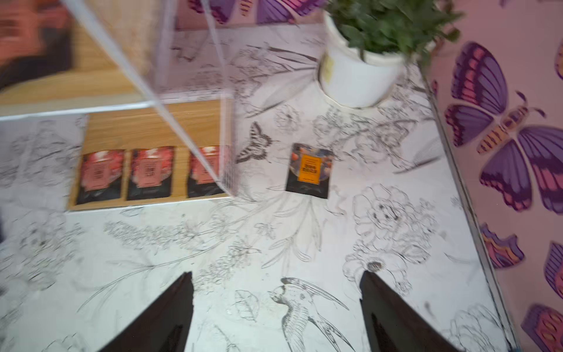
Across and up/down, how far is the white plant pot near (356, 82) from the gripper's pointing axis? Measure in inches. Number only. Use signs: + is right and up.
(5.1, 2.6)
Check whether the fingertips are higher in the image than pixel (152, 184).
no
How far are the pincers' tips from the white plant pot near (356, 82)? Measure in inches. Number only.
12.8
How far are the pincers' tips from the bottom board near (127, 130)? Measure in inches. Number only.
17.2
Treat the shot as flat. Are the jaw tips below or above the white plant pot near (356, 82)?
below
